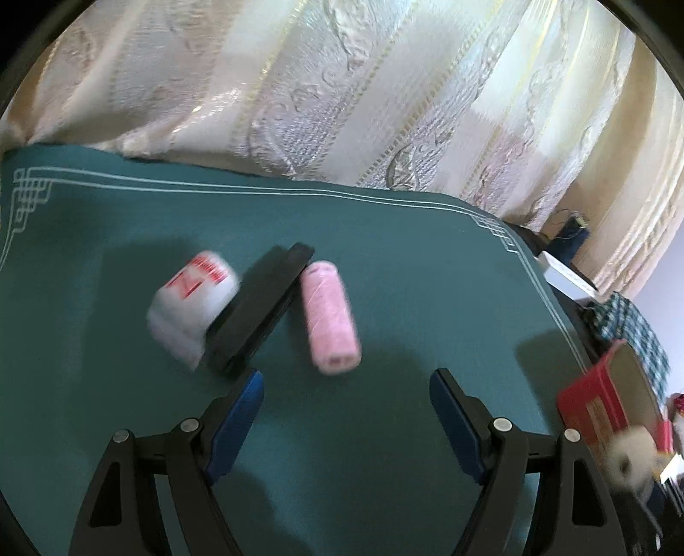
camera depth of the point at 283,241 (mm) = 220
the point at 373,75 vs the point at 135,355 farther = point at 373,75
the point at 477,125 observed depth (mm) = 268
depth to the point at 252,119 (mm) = 194
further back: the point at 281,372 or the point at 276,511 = point at 281,372
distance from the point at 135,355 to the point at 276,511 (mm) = 121
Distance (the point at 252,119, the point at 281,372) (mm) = 223
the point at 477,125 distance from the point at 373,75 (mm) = 183
